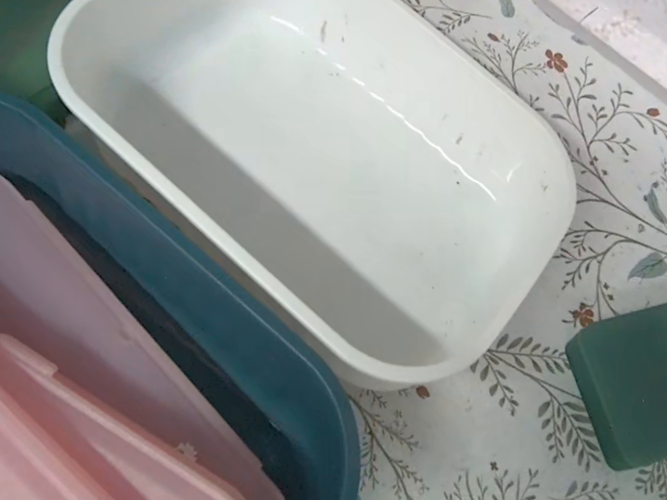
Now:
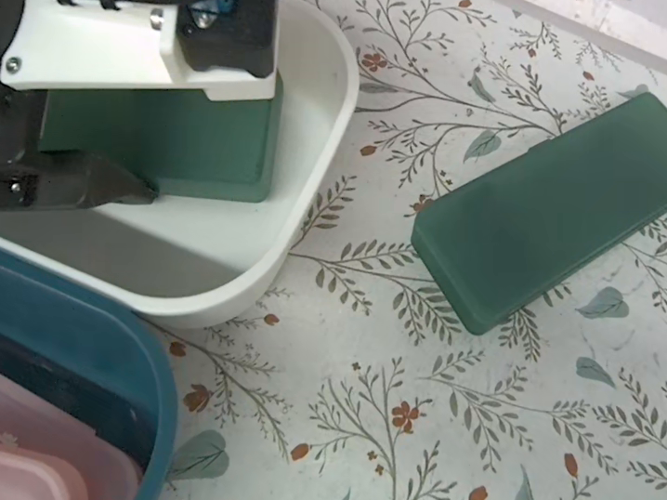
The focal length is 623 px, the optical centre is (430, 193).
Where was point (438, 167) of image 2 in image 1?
[601, 278]
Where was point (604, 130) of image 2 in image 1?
out of view
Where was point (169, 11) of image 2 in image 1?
moved
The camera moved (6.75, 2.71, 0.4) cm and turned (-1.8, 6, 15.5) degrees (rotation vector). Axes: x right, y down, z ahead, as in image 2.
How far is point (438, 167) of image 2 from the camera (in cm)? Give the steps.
Same point in image 1: (601, 278)
Lens distortion: small
Corrected for the turn = (601, 278) rotated by (1.8, -6, -15.5) degrees = (546, 218)
Disparity in x = 546 - 438 = 108 px
Pixels from centre = 546 - 430 = 116 px
Depth = (focal length * move right - pixels from centre * move ahead) / disparity = (623 * 6.75 - 116 * 0.4) / 108 = (4205.25 - 46.4) / 108 = 4158.85 / 108 = 38.5 cm
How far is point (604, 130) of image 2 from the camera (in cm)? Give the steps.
Same point in image 1: out of view, so can't triangulate
Estimated depth ≈ 39.6 cm
